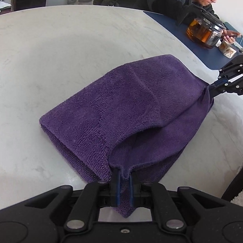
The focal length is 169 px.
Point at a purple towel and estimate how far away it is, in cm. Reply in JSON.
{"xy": [128, 109], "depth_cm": 22.3}
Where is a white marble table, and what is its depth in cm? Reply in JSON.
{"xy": [8, 70], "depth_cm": 21.5}
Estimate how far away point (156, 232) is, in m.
0.054
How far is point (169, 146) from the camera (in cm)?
22.5
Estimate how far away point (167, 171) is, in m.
0.216
